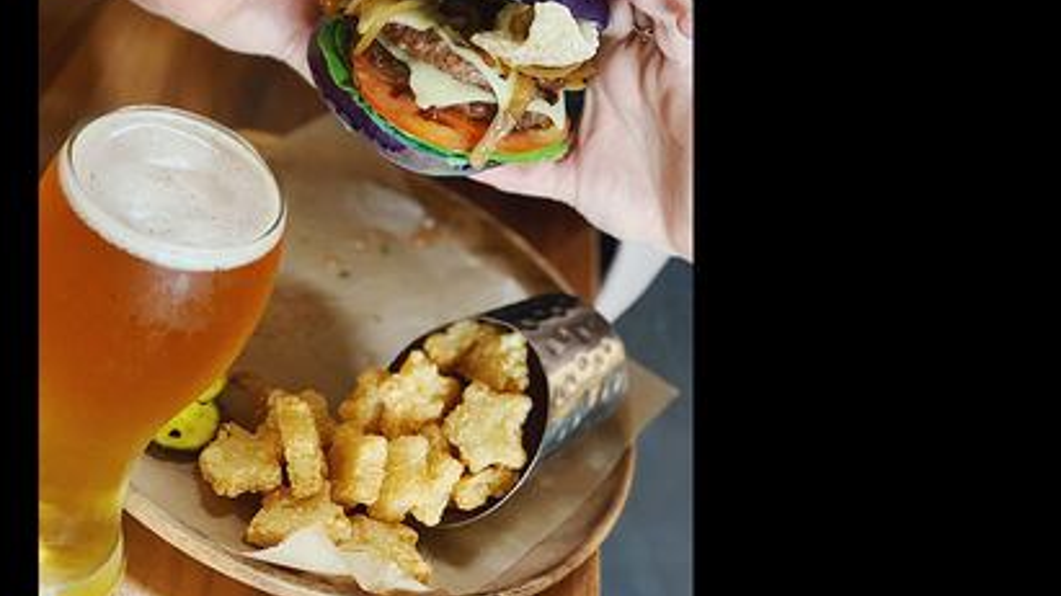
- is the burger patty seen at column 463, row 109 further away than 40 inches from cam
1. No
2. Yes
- 1
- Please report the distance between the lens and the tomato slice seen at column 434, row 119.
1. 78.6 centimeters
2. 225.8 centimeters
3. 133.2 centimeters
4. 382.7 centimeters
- 1
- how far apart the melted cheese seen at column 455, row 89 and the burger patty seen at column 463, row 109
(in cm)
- 1.5 centimeters
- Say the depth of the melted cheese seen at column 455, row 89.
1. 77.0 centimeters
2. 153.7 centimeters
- 1
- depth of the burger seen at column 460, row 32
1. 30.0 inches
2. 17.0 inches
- 1
